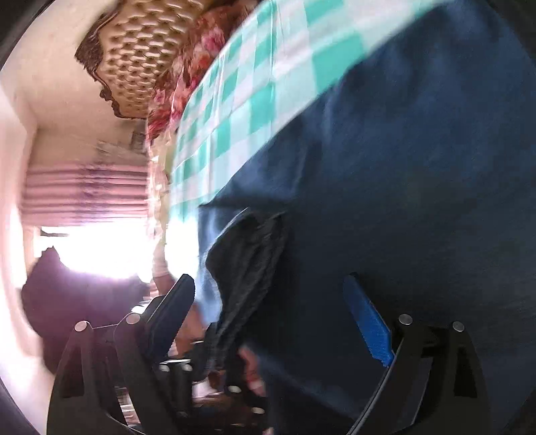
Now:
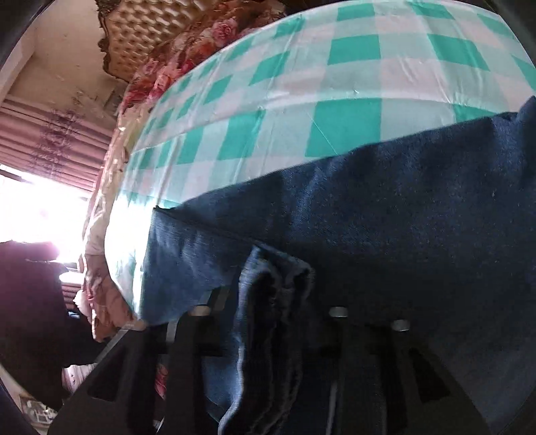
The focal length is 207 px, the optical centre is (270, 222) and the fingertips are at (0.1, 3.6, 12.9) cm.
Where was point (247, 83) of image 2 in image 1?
[252, 68]
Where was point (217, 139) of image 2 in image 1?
[244, 119]
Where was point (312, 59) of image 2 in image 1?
[295, 27]
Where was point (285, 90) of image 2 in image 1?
[284, 58]
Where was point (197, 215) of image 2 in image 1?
[243, 183]
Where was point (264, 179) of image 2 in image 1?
[289, 125]
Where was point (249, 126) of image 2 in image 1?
[267, 97]
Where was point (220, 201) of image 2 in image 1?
[259, 160]
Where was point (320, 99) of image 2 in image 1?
[313, 51]
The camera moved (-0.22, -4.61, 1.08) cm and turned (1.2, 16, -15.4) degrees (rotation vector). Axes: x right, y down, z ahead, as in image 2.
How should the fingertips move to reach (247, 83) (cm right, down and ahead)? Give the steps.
Match in image 1: (252, 68)
Lens distortion: too large to triangulate
Estimated depth ≈ 23.3 cm
Right of the camera ≈ -3.1 cm
Down from the camera ≈ -18.9 cm
Offset = (right, down, depth) - fingertips = (-3.1, -18.9, 23.3) - (0.1, 3.6, 12.9) = (-3.2, -22.5, 10.4) cm
Between the fingers? no
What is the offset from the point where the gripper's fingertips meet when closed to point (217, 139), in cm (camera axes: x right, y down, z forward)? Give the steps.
Match in image 1: (244, 119)
Lens distortion: too large to triangulate
Estimated depth ≈ 23.5 cm
Right of the camera ≈ -6.4 cm
Down from the camera ≈ -10.2 cm
Offset = (right, down, depth) - fingertips = (-6.4, -10.2, 23.5) - (0.1, 3.6, 12.9) = (-6.5, -13.8, 10.6) cm
Between the fingers? no
